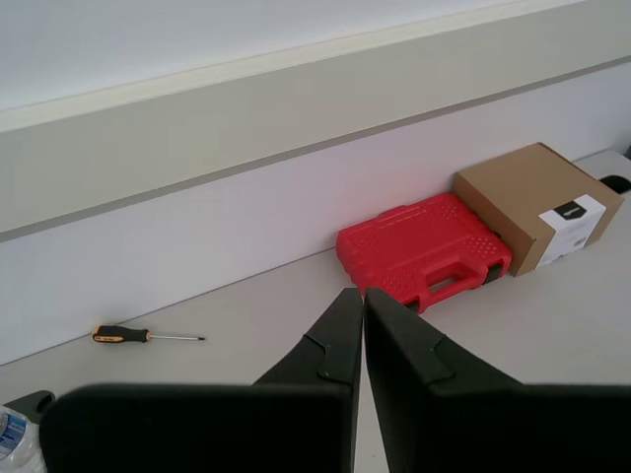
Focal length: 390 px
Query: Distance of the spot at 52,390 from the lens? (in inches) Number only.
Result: 19.6
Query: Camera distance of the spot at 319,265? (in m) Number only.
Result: 0.627
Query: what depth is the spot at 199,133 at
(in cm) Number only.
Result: 36.3
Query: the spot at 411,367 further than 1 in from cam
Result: Yes.
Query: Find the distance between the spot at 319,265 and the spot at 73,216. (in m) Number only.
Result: 0.351
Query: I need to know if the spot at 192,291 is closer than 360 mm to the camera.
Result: No.
